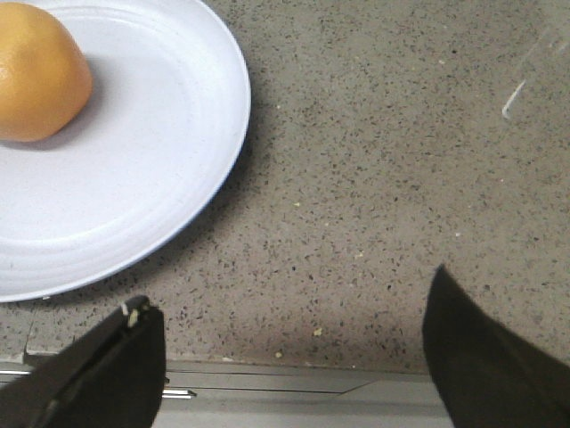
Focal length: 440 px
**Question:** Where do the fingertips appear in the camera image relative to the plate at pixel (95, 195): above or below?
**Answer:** below

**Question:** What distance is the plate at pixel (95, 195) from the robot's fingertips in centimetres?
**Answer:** 17.6

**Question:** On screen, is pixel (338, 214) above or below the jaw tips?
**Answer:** above

